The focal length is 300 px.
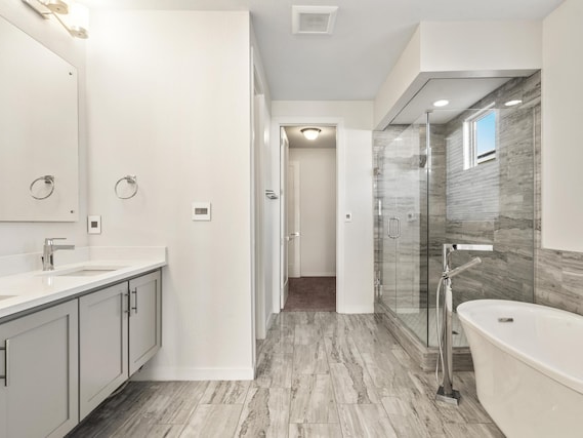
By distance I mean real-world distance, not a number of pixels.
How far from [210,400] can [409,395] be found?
1.25 m

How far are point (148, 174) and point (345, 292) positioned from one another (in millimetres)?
2498

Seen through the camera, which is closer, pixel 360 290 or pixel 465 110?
pixel 465 110

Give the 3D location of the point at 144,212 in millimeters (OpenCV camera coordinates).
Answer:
(-1013, -43, 2126)

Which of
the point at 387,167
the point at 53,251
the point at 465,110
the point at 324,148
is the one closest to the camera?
the point at 53,251

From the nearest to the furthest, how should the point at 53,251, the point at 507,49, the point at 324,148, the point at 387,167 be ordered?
1. the point at 53,251
2. the point at 507,49
3. the point at 387,167
4. the point at 324,148

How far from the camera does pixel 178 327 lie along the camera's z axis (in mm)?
2111

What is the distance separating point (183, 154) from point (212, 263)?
782 millimetres

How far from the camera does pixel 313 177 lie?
19.3ft

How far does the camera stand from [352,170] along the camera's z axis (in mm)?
3566

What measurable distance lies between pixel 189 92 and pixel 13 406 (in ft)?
6.11

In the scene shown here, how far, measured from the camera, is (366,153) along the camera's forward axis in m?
3.58

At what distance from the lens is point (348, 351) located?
254 centimetres

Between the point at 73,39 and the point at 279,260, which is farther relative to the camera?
the point at 279,260

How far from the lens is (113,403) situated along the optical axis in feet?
6.15

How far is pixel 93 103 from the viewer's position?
2129 millimetres

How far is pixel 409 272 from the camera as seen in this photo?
2.93m

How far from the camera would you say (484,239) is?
260cm

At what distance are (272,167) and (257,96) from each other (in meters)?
0.89

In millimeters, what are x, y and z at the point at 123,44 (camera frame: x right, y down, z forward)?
(-1156, -1205, 2122)

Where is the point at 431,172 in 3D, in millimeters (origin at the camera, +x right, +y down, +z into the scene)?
(1240, -407, 2580)

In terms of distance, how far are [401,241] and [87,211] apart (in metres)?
2.72
